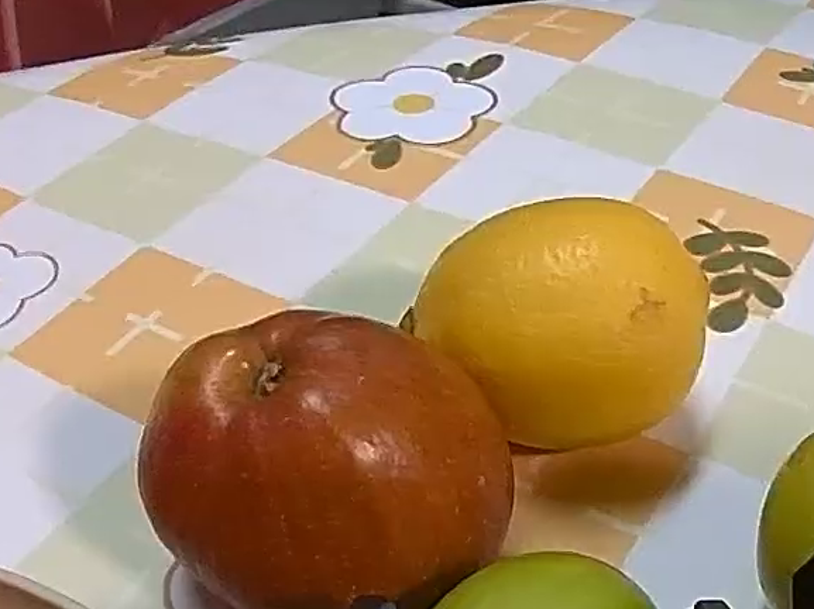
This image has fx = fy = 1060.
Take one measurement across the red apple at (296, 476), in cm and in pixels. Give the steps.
Actual span ~ 6.6 cm
Edges: (151, 522), (494, 415)
Apparent span = sqrt((494 - 151)**2 + (522 - 415)**2) = 359 px
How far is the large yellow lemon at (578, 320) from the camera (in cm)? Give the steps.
Actual span ~ 5.5 cm
Edges: (488, 219), (663, 416)
Apparent span = sqrt((663 - 488)**2 + (416 - 219)**2) = 264 px
Depth = focal length * actual span / apparent span = 1060 * 5.5 / 264 = 22.1 cm
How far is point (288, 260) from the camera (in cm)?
28.9
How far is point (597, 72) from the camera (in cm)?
37.8
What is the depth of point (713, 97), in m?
0.37
